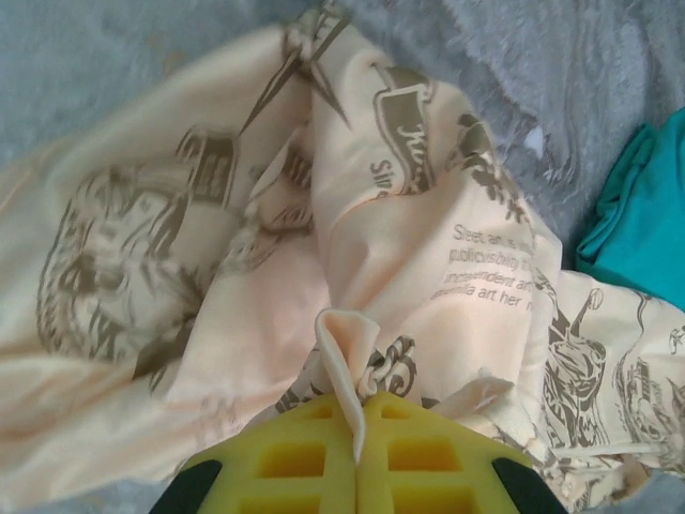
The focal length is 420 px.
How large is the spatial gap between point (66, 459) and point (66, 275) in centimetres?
6.9

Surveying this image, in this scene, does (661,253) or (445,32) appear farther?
(661,253)

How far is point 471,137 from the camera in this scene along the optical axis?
0.146 m

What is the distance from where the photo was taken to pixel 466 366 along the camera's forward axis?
0.414 feet

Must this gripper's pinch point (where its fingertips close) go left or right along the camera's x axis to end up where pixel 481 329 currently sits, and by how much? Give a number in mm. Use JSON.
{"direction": "right", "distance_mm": 41}

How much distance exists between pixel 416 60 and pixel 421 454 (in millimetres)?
196

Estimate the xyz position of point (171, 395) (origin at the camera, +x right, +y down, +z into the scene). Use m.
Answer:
(-0.064, 0.050, 0.152)

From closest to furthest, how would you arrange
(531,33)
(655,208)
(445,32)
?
(445,32), (531,33), (655,208)

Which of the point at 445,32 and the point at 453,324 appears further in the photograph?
the point at 445,32

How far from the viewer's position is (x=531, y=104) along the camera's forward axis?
26.2 centimetres

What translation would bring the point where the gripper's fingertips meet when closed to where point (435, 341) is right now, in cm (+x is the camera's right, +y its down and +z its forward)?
(2.4, -1.1, 2.9)

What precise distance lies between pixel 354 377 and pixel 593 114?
302 millimetres

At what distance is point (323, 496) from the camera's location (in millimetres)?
55

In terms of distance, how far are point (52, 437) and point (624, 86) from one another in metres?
0.403

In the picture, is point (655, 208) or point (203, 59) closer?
point (203, 59)

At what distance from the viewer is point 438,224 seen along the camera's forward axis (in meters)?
0.127

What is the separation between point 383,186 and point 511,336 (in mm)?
67

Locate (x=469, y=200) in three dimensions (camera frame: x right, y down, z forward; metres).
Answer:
(0.039, -0.018, 0.133)

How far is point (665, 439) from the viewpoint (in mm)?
291

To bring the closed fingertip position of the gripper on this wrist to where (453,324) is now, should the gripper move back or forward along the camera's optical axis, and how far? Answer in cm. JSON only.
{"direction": "forward", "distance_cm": 3.4}

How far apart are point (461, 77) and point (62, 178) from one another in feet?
0.644

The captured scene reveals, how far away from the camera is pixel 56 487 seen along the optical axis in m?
0.158

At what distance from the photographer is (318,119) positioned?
15.1cm

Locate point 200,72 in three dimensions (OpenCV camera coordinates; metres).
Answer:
(-0.057, -0.071, 0.161)

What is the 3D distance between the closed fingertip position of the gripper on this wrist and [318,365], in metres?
0.015

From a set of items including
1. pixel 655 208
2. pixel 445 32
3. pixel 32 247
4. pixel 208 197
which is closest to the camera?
pixel 32 247

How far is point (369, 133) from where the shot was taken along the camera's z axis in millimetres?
146
